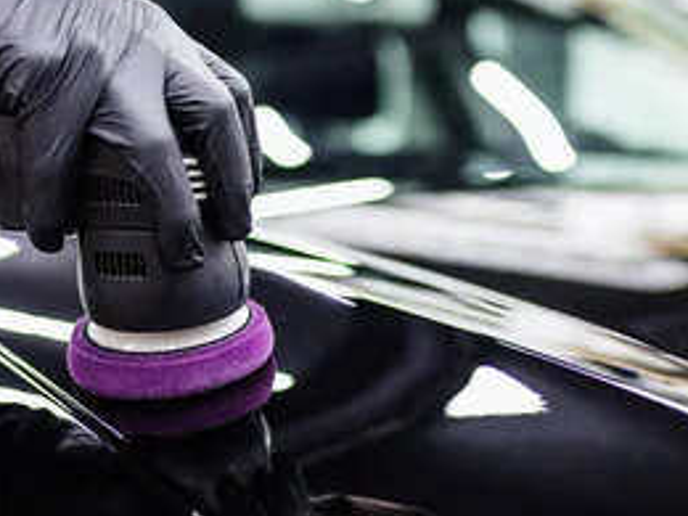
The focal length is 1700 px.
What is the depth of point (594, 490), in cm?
60.8
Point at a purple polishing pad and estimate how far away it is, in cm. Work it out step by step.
Position in the image: (170, 366)
Opposite edges: (70, 374), (271, 350)
Apparent size = sqrt((271 - 70)^2 + (374 - 350)^2) = 202 px
Physical size ≈ 8.3 cm
Depth = focal length * physical size / apparent size = 1700 * 8.3 / 202 = 69.9 cm
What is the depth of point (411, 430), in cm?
65.7
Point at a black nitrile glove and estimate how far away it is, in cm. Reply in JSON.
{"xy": [78, 80], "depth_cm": 69.5}
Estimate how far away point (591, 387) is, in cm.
66.3
